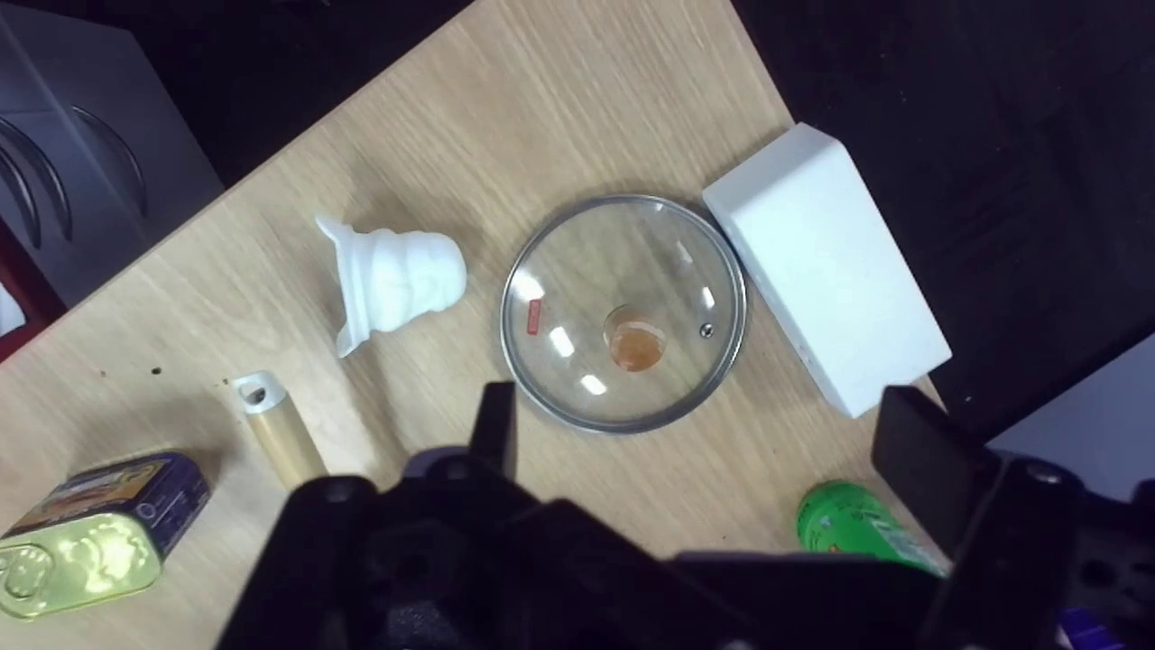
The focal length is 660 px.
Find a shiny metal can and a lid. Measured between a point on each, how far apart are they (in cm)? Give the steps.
Shiny metal can: pixel (86, 547), depth ≈ 38.7 cm
Lid: pixel (623, 301), depth ≈ 46.9 cm
Gap in the image plane ≈ 35.2 cm
Depth gap = 46.9 − 38.7 = 8.2 cm
Distance = √(gap in the image plane² + depth gap²) = √(35.2² + 8.2²) = 36.1 cm
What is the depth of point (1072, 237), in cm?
121.2
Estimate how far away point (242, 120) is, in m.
1.102
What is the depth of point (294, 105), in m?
1.104
